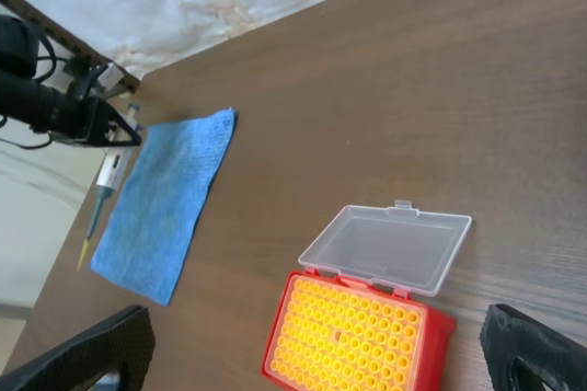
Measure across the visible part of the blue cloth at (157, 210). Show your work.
Real size ≈ 30.5 cm
Edges: (127, 289), (192, 120)
Size in the image = sqrt((192 - 127)^2 + (289 - 120)^2) = 181 px
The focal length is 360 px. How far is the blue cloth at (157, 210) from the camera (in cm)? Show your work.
Depth = focal length * real size / size in the image = 360 * 30.5 / 181 = 60.7 cm
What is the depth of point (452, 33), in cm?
37.2
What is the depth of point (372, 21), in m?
0.456
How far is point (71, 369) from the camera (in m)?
0.068
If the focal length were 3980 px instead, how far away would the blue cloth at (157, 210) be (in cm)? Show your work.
Depth = focal length * real size / size in the image = 3980 * 30.5 / 181 = 670.7 cm
